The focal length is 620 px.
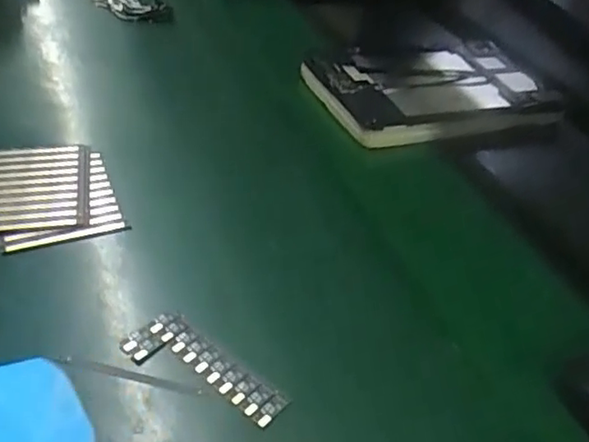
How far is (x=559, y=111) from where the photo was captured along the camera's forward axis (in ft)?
2.120

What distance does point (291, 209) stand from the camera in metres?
1.050

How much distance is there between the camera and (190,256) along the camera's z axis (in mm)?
1101

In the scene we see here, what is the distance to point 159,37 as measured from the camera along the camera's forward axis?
0.756 metres

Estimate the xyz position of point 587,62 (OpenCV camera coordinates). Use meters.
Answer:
(0.446, -0.242, 0.936)

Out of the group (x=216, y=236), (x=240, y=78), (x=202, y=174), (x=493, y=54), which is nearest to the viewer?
(x=493, y=54)

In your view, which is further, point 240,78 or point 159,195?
point 159,195

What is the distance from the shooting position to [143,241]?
1078mm

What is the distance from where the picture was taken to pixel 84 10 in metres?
0.747

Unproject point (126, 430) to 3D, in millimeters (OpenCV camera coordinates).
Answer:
(-89, 112, 327)

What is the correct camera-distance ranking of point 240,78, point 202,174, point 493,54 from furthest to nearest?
point 202,174, point 240,78, point 493,54

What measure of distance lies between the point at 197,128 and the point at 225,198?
0.165m

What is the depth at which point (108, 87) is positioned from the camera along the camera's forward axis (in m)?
0.857

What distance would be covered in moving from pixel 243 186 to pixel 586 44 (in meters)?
0.578

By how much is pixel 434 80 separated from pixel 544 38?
1.481 feet

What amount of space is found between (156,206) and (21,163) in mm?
536

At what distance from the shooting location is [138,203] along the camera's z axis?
103.3 centimetres

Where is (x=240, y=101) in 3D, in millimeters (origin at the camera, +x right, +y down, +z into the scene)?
(-78, -172, 885)

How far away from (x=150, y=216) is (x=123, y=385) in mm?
722

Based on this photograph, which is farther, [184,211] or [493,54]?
[184,211]

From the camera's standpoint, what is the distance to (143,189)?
101.9 centimetres

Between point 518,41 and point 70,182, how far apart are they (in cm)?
79.9

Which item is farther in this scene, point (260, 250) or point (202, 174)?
point (260, 250)
